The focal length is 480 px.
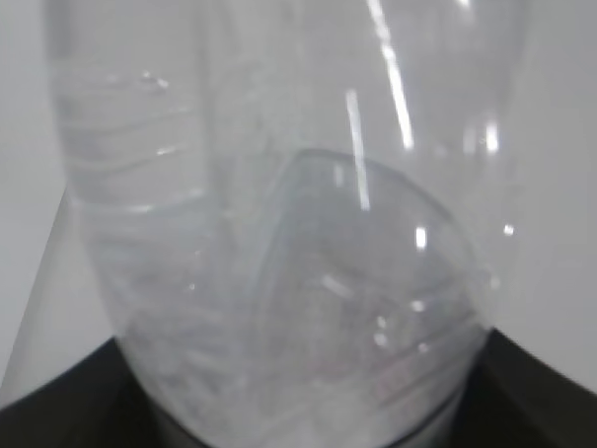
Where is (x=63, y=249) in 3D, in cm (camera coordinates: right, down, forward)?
(-23.1, 2.4, 48.7)

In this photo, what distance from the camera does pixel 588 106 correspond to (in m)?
0.327

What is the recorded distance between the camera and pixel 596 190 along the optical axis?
32.1cm

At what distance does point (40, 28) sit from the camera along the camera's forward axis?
458 mm

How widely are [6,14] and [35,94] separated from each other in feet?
0.240

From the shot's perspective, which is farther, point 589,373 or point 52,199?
point 52,199

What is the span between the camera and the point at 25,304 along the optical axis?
0.462 meters

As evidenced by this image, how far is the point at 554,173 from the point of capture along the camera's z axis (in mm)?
332

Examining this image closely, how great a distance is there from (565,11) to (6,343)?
1.708 ft

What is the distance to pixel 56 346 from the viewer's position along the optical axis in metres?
0.451

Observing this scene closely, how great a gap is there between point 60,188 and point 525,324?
1.476 feet

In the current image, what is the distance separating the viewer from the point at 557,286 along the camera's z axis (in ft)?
1.076

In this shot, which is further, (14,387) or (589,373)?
(14,387)

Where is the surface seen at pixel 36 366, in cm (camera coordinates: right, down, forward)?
(-23.4, 12.7, 44.6)

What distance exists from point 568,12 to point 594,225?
14.9 cm

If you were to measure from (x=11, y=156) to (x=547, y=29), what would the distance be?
0.446 metres

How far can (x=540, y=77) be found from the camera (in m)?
0.334

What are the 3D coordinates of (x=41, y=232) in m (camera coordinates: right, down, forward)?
(-0.251, 0.008, 0.483)

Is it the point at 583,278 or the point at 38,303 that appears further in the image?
the point at 38,303

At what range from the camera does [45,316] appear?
1.520 ft

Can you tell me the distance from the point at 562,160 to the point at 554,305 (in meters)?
0.099
